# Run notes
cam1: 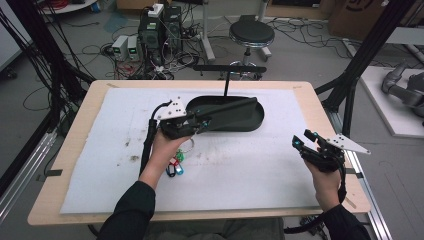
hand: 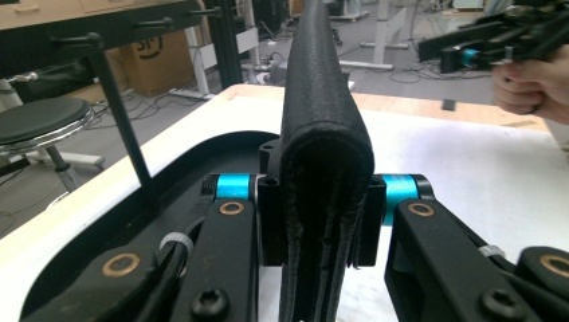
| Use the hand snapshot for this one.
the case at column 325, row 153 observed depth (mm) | 60 |
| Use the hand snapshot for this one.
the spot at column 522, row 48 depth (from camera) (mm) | 270 |
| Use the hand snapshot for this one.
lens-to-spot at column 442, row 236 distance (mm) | 63 |
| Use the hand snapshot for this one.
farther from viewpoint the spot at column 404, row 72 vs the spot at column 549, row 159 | spot at column 404, row 72 |
